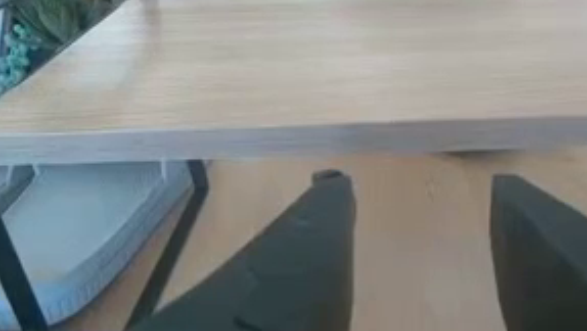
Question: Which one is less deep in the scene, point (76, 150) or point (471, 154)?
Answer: Depth-wise, of point (76, 150) and point (471, 154), the nearer is point (76, 150).

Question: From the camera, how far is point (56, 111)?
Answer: The z-distance from the camera to point (56, 111) is 28.1 centimeters.

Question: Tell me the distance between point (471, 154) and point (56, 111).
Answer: Point (471, 154) and point (56, 111) sit about 30.3 centimeters from each other.

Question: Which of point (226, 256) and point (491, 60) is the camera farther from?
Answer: Between point (226, 256) and point (491, 60), the greater distance from the camera belongs to point (226, 256).

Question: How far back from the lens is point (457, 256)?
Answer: In camera coordinates, point (457, 256) has a depth of 37.8 centimeters.

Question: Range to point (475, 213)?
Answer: The camera sees point (475, 213) at a depth of 41.4 centimeters.

